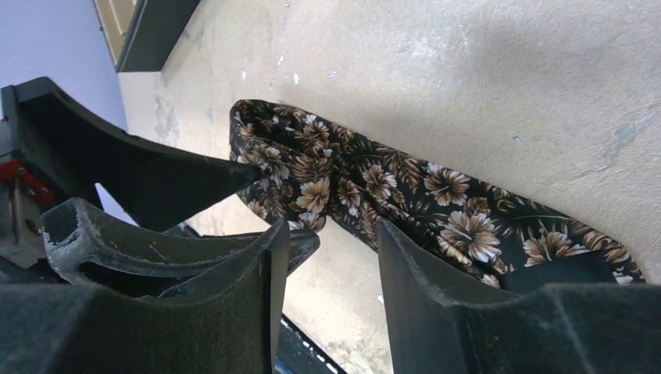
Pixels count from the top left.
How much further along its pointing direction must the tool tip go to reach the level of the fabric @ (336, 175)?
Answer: The fingertips would come level with the fabric @ (336, 175) after a forward move of 2.5in.
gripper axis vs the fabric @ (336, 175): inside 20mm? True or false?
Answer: false
